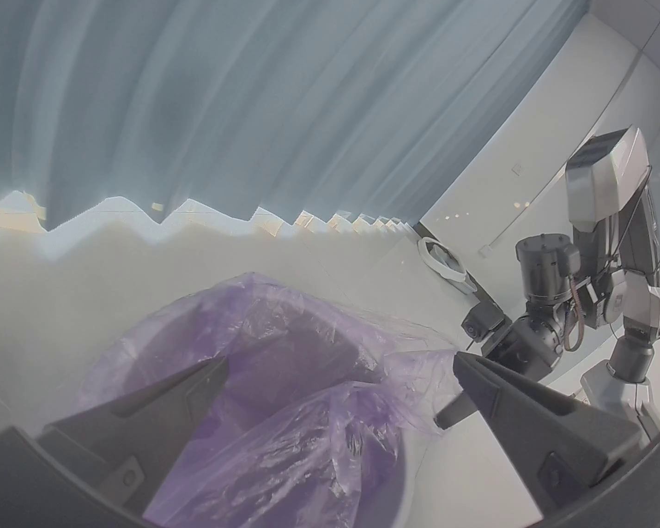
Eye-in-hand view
what depth is pixel [139, 206] at
Measure in cm. 40.8
Which one is more in the foreground, pixel [426, 208] or pixel [339, 262]? pixel [339, 262]
As seen in the photo, which lies farther from the camera: pixel [352, 160] or pixel [482, 108]? pixel [482, 108]
Out of pixel [296, 361] and pixel [404, 121], which is closer in? pixel [296, 361]
Quick check: how far is pixel [482, 108] from pixel [139, 206], in cm? 143.4
